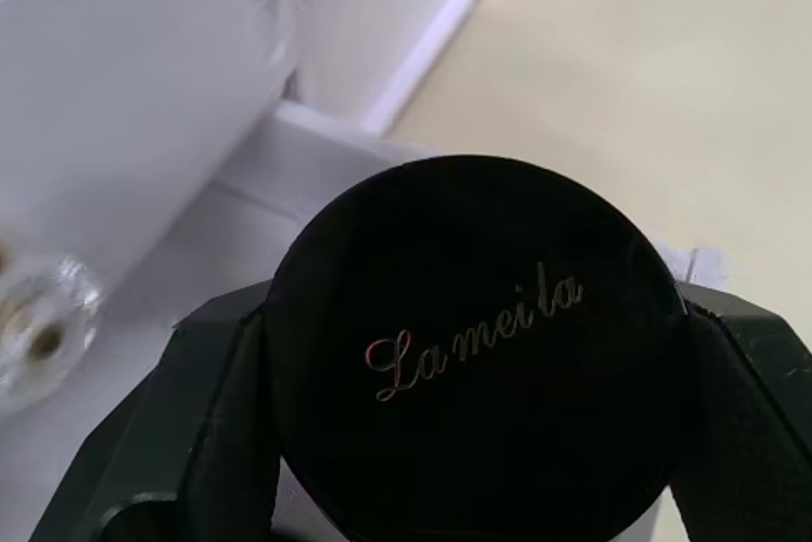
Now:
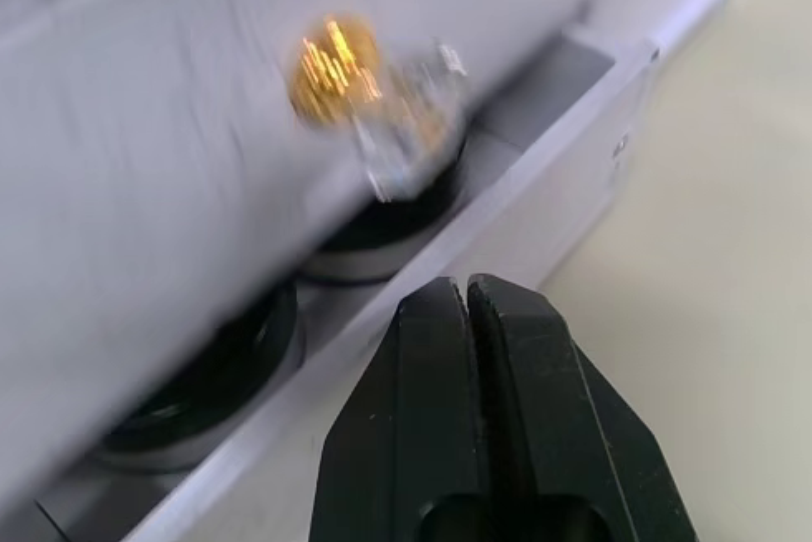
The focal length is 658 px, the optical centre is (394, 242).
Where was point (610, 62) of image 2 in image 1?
[322, 133]
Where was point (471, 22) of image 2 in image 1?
[123, 168]
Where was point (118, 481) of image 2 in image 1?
out of view
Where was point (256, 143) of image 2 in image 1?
out of view
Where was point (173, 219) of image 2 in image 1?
out of view
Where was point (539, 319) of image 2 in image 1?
on the gripper
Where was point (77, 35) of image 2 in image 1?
out of view
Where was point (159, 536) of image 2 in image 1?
out of view
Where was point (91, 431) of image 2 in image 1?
out of view
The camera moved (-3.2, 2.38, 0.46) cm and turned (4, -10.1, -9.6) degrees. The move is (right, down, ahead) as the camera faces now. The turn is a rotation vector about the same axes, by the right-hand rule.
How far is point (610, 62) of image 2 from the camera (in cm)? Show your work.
Same point in image 1: (322, 133)
Lens distortion: small
Corrected for the turn = (322, 133) rotated by (-4, 10.1, 9.6) degrees = (453, 179)
Disparity in x = 453 - 610 = -157 px
Pixels from centre = 453 - 394 = 59 px
Depth = (focal length · move right - pixels from centre · move ahead) / disparity = (658 · (-3.2) - 59 · 0.46) / (-157) = (-2105.6 - 27.14) / (-157) = -2132.74 / (-157) = 13.6 cm
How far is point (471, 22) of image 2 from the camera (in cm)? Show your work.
Same point in image 1: (123, 168)
Lens distortion: small
Corrected for the turn = (123, 168) rotated by (-4, 10.1, 9.6) degrees = (263, 185)
Disparity in x = 263 - 471 = -208 px
Pixels from centre = 263 - 394 = -131 px
Depth = (focal length · move right - pixels from centre · move ahead) / disparity = (658 · (-3.2) - (-131) · 0.46) / (-208) = (-2105.6 - (-60.26)) / (-208) = -2045.34 / (-208) = 9.8 cm
